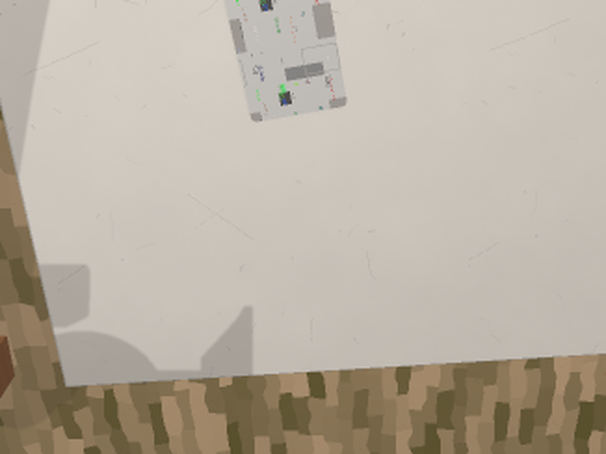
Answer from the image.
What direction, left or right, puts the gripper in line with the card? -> Left.
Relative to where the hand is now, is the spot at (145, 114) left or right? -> Left.
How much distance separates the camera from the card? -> 14.1 in.
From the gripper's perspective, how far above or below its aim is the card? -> Up: 0.4 in.
